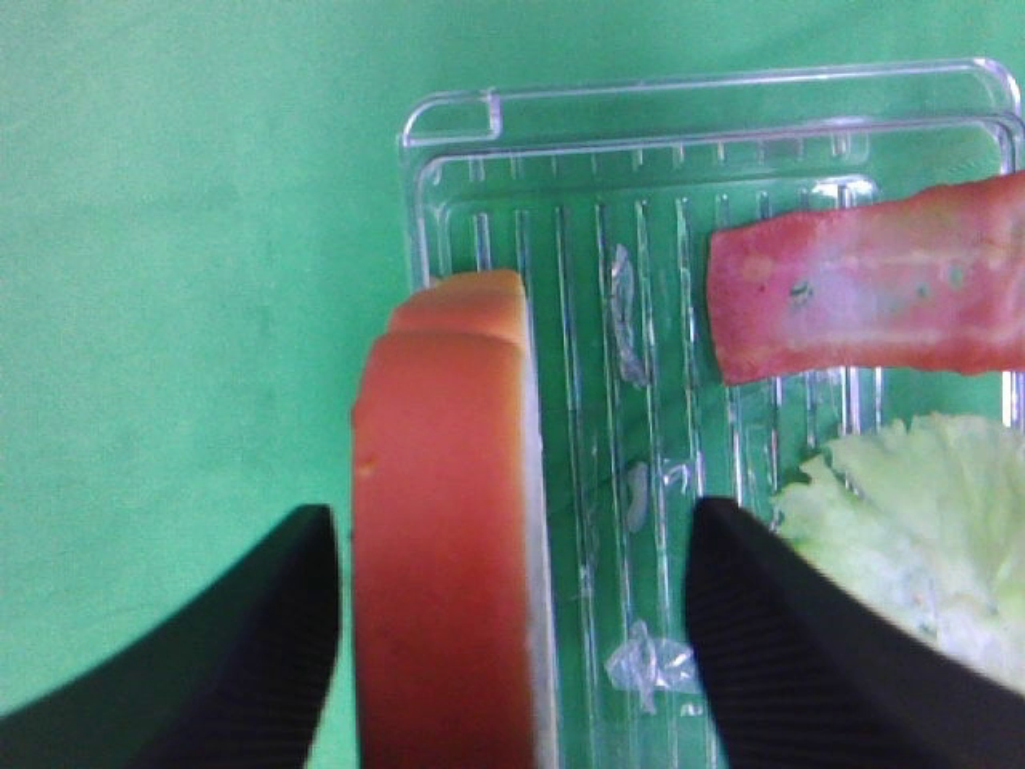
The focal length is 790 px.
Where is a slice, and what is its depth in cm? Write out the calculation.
Position in the image: (913, 281)
Edge pixels: (863, 208), (879, 364)
Apparent size = √((879 − 863)² + (364 − 208)²) = 157 px
Physical size ≈ 4.2 cm
Distance from the camera = focal length × physical size ÷ apparent size = 790 × 4.2 ÷ 157 = 21.1 cm
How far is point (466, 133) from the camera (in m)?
0.209
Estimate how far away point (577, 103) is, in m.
0.210
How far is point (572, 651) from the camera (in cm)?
22.3
